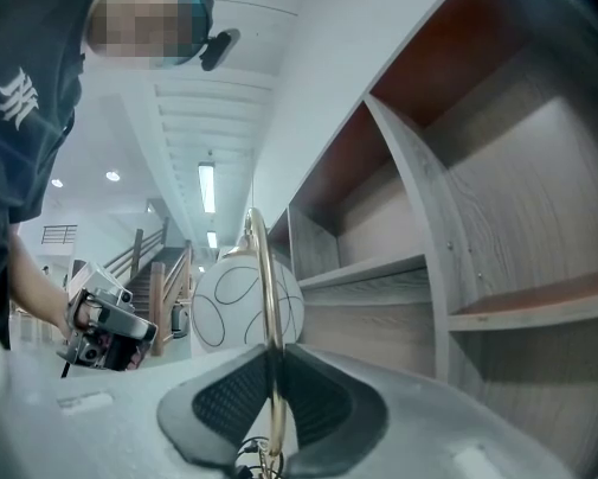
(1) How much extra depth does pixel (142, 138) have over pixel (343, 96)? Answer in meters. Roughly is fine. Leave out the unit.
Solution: 0.9
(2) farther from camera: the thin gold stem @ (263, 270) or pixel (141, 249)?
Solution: pixel (141, 249)
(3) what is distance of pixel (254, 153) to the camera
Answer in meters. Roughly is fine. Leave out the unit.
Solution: 2.1
